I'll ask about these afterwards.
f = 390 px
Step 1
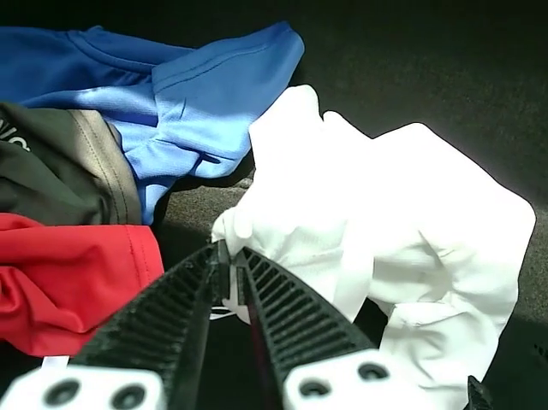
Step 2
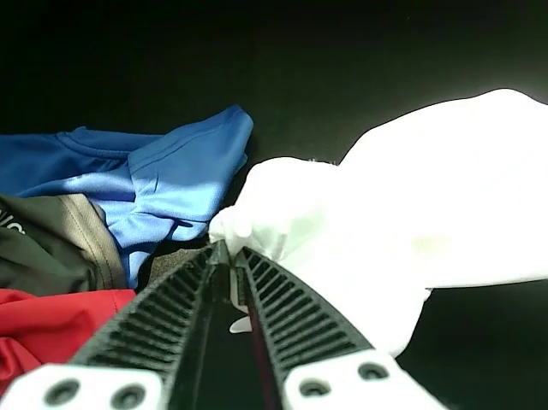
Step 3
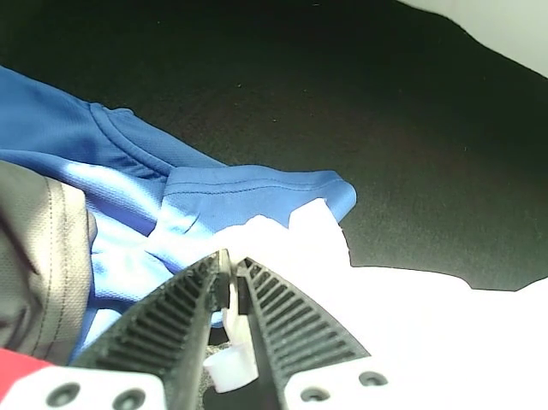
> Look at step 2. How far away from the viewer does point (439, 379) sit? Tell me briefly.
About 295mm from the camera.
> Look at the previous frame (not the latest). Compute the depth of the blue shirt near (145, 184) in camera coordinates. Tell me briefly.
Estimated at 326mm.
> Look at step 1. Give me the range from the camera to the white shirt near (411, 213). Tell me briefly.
Roughly 203mm.
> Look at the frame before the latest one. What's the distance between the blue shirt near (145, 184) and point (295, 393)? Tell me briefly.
The distance is about 278mm.
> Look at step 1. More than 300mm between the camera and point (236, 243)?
No.
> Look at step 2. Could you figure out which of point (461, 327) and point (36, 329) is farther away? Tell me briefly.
The more distant is point (461, 327).
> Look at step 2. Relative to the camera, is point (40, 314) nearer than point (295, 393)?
No.
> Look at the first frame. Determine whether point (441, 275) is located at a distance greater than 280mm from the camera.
No.
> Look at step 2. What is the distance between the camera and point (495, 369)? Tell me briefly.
Its depth is about 292mm.
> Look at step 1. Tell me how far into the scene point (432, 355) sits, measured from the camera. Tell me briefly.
203mm or so.
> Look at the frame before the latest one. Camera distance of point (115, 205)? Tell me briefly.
Its depth is about 325mm.
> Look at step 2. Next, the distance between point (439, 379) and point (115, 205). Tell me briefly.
It comes to 289mm.
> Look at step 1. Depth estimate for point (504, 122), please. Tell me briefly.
I'd say 278mm.
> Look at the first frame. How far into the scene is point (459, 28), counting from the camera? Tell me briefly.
Depth: 280mm.
